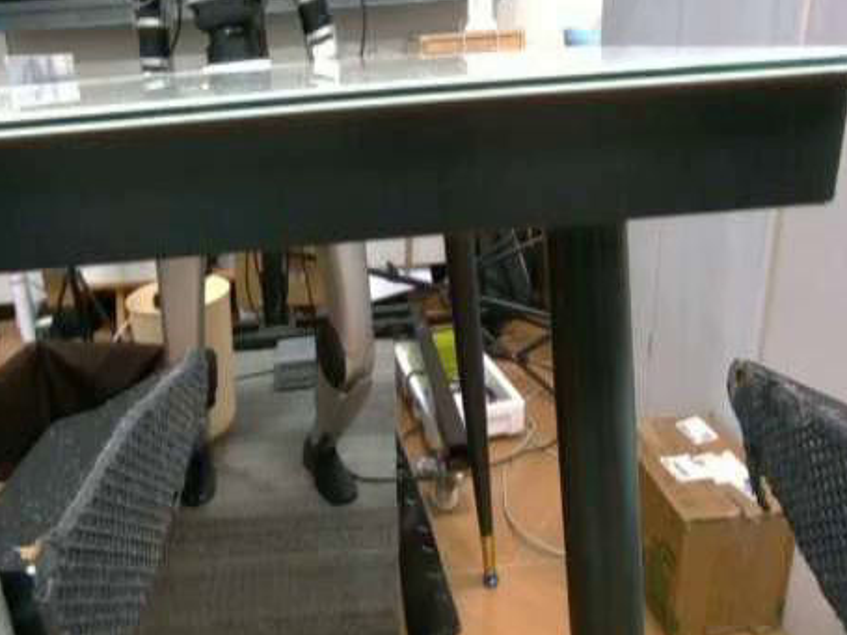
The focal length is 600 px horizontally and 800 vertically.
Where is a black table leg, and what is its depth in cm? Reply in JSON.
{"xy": [596, 490], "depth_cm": 35.3}
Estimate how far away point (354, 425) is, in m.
1.532
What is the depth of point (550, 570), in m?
1.260
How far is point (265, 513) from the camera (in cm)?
126.2
